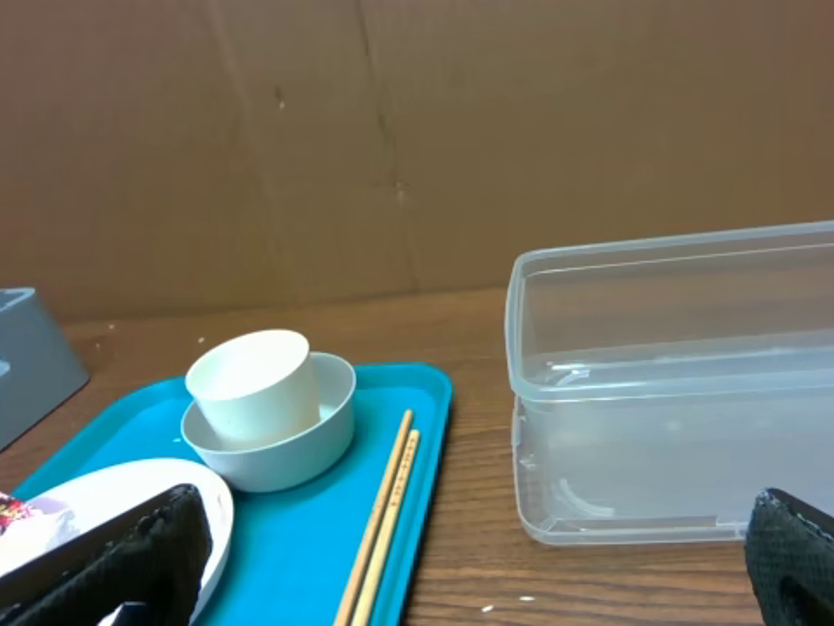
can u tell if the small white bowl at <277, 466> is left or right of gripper left
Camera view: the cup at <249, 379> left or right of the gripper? left
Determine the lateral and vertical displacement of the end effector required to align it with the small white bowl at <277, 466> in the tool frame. 12.9 centimeters left, 17.1 centimeters down
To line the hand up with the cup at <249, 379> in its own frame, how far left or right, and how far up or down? 14.7 centimeters left, 12.1 centimeters down
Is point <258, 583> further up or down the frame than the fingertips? down
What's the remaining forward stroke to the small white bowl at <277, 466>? 21.5 centimeters
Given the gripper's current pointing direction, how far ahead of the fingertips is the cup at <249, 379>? 24.0 centimeters
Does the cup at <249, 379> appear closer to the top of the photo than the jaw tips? yes
